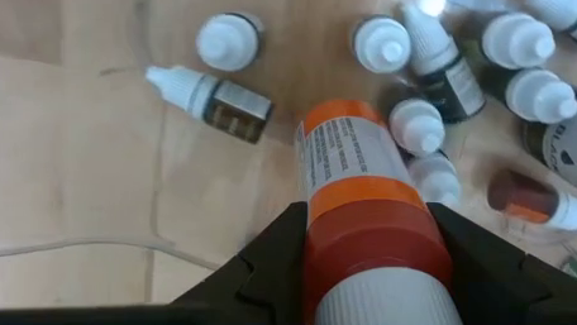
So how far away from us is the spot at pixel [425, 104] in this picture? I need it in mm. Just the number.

148

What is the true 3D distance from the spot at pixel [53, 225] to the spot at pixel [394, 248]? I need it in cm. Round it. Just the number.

18

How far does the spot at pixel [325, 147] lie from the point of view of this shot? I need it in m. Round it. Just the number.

0.11

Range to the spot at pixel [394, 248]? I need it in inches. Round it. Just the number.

3

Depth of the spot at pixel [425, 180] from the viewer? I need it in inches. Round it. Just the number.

6

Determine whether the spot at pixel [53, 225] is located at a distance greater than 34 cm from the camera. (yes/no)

no

